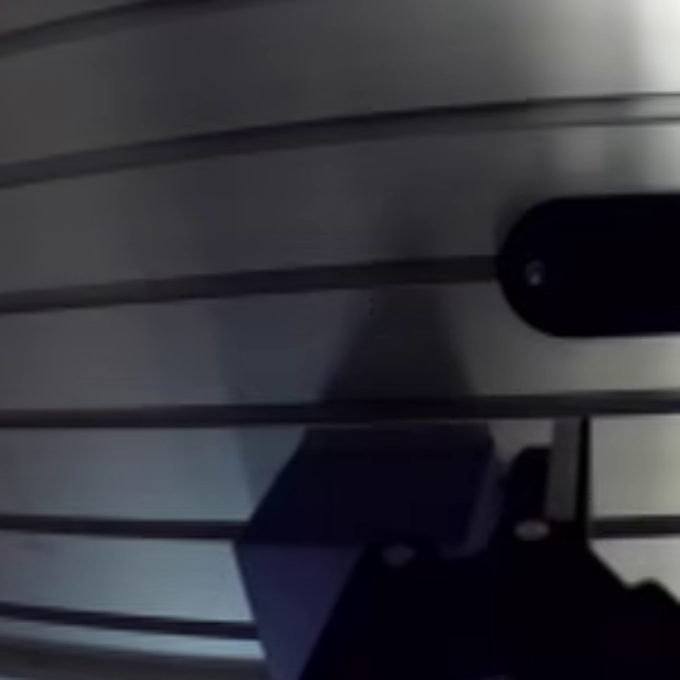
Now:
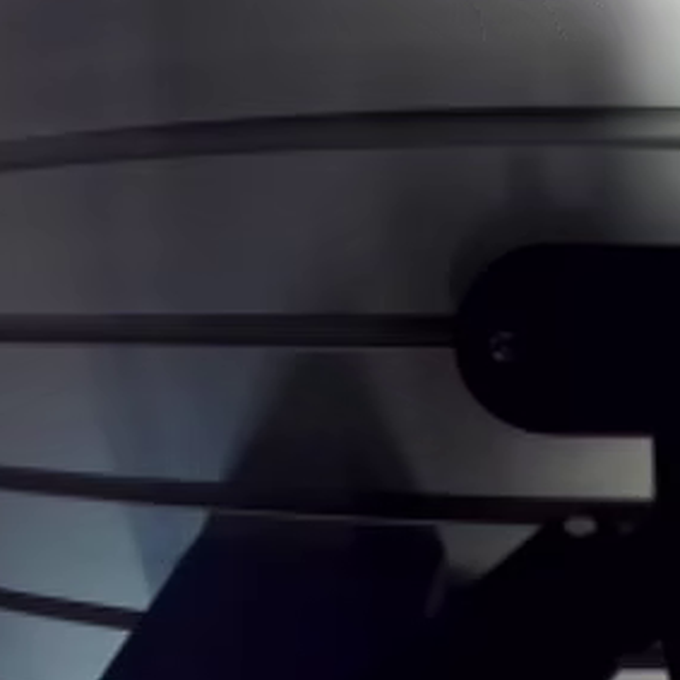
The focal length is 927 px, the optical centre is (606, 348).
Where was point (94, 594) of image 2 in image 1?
[203, 513]
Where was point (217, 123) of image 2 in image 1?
[309, 123]
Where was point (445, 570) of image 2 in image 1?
[493, 461]
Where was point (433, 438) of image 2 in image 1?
[483, 352]
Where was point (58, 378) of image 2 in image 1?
[179, 329]
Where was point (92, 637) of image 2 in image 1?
[204, 553]
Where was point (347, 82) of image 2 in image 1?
[409, 89]
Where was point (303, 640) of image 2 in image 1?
[394, 505]
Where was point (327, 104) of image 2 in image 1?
[396, 105]
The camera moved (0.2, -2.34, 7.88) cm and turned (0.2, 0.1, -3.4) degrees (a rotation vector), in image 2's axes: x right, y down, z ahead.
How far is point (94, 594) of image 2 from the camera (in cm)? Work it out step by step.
Match in image 1: (203, 513)
Lens distortion: too large to triangulate
Estimated depth ≈ 25.7 cm
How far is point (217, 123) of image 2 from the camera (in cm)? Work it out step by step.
Match in image 1: (309, 123)
Lens distortion: too large to triangulate
Estimated depth ≈ 20.9 cm
